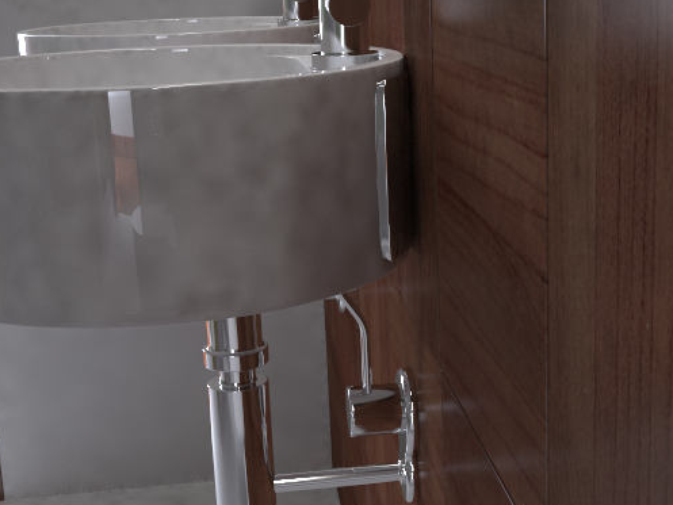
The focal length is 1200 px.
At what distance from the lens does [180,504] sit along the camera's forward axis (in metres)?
2.19

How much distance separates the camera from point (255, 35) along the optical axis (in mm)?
1453

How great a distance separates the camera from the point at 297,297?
2.88 feet

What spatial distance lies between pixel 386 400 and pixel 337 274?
0.72ft

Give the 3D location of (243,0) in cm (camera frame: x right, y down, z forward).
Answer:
(-16, -43, 208)

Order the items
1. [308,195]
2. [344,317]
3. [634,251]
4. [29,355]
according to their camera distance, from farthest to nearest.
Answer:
1. [29,355]
2. [344,317]
3. [308,195]
4. [634,251]

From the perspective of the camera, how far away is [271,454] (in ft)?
3.57

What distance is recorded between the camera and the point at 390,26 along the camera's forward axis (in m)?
1.07

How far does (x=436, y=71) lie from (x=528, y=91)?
0.87 ft

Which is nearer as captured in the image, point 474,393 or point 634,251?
point 634,251

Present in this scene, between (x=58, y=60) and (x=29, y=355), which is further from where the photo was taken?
(x=29, y=355)

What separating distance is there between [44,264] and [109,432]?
1.45m

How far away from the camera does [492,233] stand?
70 centimetres

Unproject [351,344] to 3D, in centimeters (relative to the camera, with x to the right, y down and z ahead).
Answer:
(2, 13, 167)

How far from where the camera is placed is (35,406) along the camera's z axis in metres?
2.21

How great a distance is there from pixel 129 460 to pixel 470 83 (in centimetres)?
166

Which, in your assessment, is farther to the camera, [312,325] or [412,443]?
[312,325]

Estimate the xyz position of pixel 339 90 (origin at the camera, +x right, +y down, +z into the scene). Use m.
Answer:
(0.00, -0.12, 0.88)

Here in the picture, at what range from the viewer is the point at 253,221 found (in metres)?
0.85

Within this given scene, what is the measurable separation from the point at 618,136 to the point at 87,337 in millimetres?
1829

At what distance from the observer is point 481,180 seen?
2.37 ft

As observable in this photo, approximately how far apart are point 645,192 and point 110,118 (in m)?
0.47

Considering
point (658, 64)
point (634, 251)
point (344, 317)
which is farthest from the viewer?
point (344, 317)
